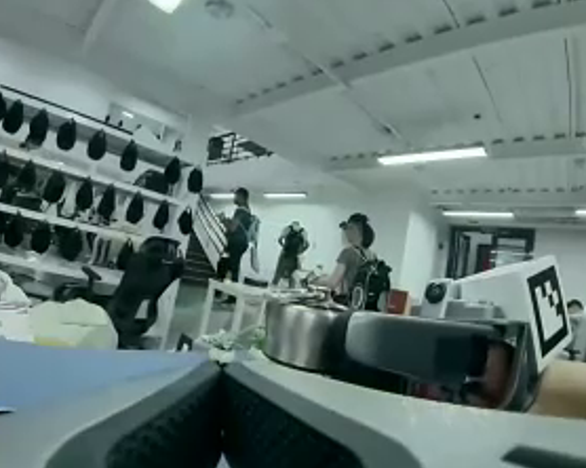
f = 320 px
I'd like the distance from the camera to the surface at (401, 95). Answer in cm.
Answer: 300.2 cm
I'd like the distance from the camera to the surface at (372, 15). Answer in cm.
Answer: 203.0 cm
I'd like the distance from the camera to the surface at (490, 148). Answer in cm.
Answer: 359.7 cm
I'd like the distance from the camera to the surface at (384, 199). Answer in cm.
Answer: 543.4 cm
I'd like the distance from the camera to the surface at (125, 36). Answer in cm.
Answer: 241.7 cm
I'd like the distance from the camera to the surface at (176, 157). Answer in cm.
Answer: 266.4 cm
